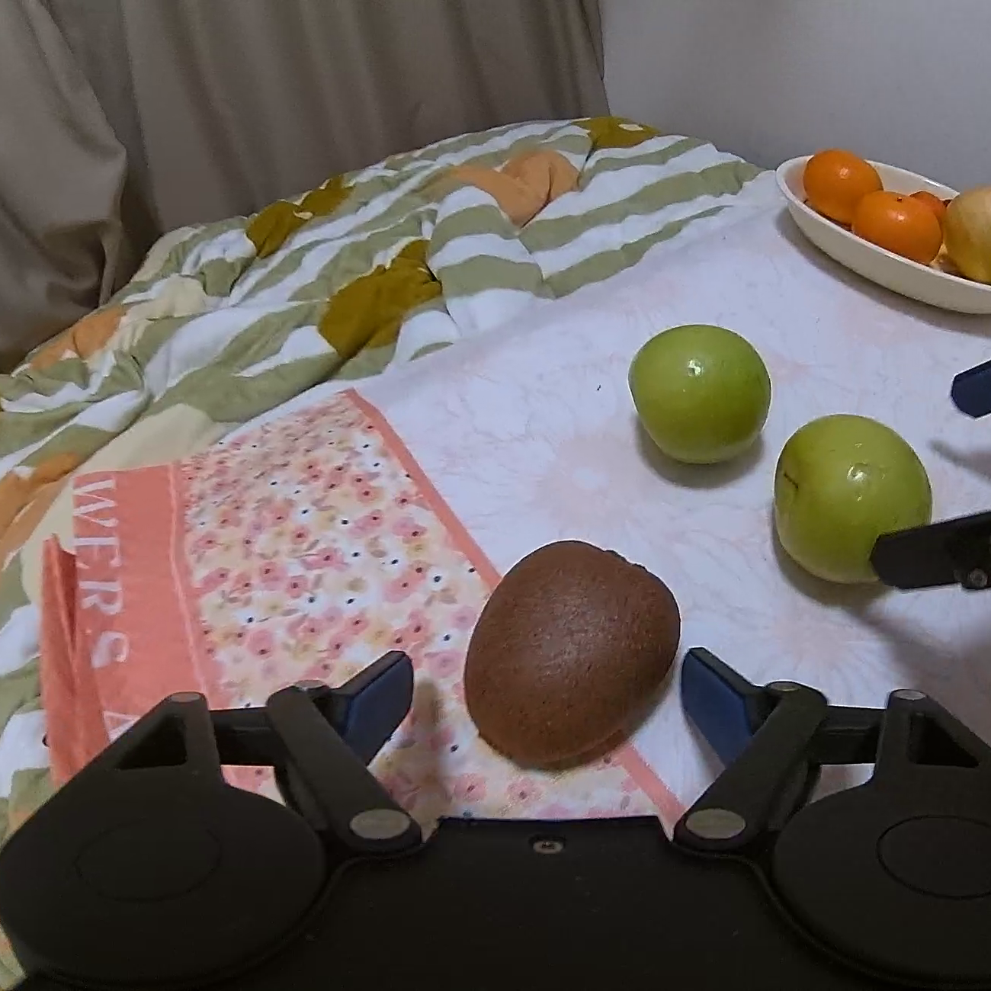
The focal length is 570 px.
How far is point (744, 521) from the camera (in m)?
0.198
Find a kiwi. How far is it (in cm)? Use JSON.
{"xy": [572, 649], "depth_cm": 14.0}
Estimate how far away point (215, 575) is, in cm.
20.8
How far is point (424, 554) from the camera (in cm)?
20.4
